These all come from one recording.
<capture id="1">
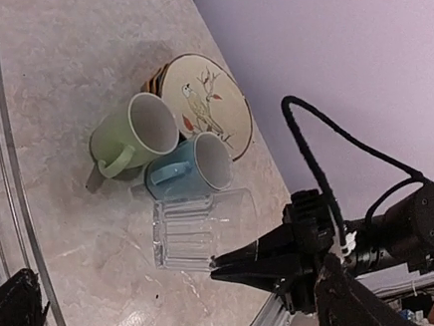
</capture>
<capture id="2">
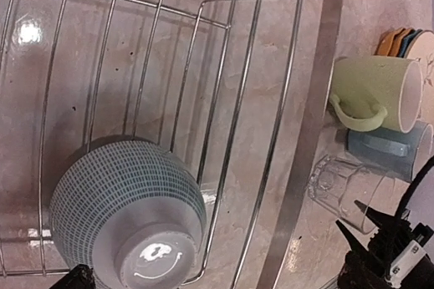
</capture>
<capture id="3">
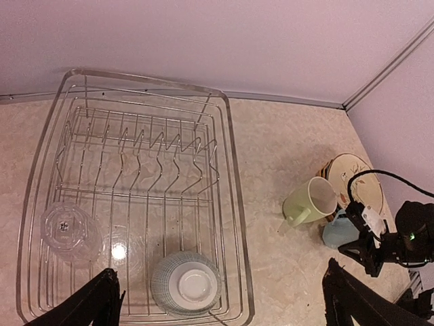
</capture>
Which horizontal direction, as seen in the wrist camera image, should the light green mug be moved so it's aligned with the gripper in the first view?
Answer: right
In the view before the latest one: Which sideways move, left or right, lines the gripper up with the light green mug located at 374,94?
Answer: right
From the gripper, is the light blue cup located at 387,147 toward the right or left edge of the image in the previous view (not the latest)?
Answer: right
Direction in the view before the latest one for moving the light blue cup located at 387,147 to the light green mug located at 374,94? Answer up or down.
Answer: up
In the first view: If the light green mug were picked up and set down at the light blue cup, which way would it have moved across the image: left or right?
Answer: right
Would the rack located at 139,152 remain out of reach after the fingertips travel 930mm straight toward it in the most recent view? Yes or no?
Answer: no
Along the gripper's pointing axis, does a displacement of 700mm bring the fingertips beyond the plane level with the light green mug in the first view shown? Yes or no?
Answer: yes
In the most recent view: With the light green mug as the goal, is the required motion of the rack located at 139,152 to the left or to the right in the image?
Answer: right
